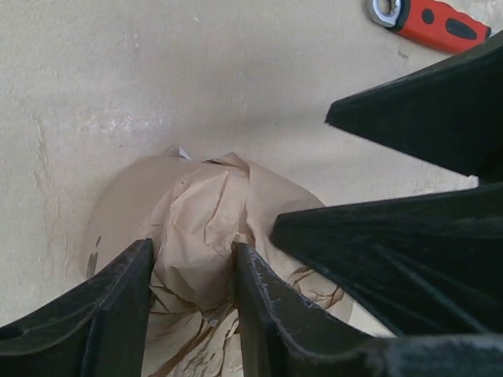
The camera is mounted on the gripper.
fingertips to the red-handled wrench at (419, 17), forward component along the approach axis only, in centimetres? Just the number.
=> 23.8
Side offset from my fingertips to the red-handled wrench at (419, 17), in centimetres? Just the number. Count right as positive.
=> +17.1
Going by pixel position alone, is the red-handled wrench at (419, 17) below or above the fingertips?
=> above
